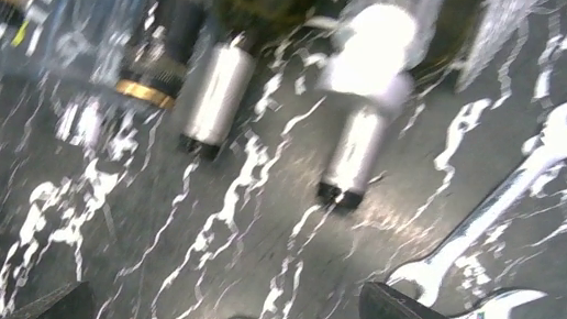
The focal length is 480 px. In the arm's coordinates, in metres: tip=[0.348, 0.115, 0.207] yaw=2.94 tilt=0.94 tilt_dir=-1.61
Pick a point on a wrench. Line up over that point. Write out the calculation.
Wrench: pixel (562, 145)
Going straight down, the gripper lands at: (283, 268)
Offset right in the image ≈ 0.179 m
Offset up in the image ≈ 0.077 m
Image right, in the arm's axes = (cos(yaw), sin(yaw)) = (cos(2.94), sin(2.94)) = (-0.980, 0.200)
Image up, in the arm's axes = (-sin(yaw), cos(yaw)) = (-0.200, -0.980)
Move = offset right × image right + offset up × image up = 0.179 × (-0.980, 0.200) + 0.077 × (-0.200, -0.980) = (-0.191, -0.040) m
Goal = tip + move = (0.348, 0.115) + (-0.191, -0.040) = (0.157, 0.075) m
Distance to move = √((-0.191)² + (-0.040)²) = 0.195 m
Lined up already (within 0.02 m)? 0.195 ≥ 0.02, so no
